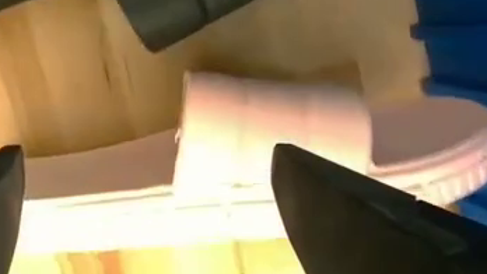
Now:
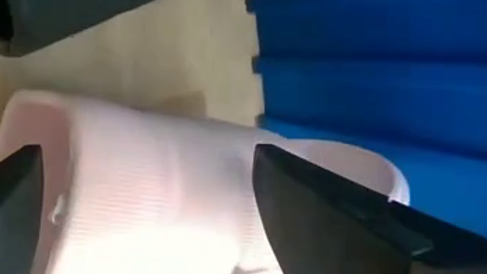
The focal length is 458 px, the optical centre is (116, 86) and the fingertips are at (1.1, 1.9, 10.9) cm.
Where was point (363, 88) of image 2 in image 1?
out of view
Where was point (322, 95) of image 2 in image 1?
[470, 57]
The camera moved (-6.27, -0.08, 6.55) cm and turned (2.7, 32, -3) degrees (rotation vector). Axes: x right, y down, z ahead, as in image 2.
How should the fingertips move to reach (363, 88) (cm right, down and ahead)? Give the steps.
Same point in image 1: out of view, so can't triangulate
Estimated depth ≈ 18.3 cm
Right of the camera = (x − centre x) × depth / focal length = (363 − 116) × 18.3 / 458 = 9.9 cm
Down from the camera = (y − centre y) × depth / focal length = (88 − 86) × 18.3 / 458 = 0.1 cm
Offset = (right, down, depth) − fingertips = (9.9, 0.1, 18.3) − (1.1, 1.9, 10.9) = (8.8, -1.8, 7.4) cm
Between the fingers? no
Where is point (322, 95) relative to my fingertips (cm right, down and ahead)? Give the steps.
Same point in image 1: (470, 57)
Lens distortion: small
With the camera's turn undone = (470, 57) rotated by (-2.7, -32, 3) degrees = (162, 92)
Shift in x = 162 − 322 = -160 px
Pixels from centre = 162 − 116 = 46 px
Depth = (focal length × move right − pixels from centre × move ahead) / shift = (458 × (-6.27) − 46 × 6.55) / (-160) = (-2871.66 − 301.3) / (-160) = -3172.96 / (-160) = 19.8 cm
Right of the camera = (x − centre x) × depth / focal length = (322 − 116) × 19.8 / 458 = 8.9 cm
Down from the camera = (y − centre y) × depth / focal length = (95 − 86) × 19.8 / 458 = 0.4 cm
Offset = (right, down, depth) − fingertips = (8.9, 0.4, 19.8) − (1.1, 1.9, 10.9) = (7.8, -1.5, 8.9) cm
Between the fingers? no
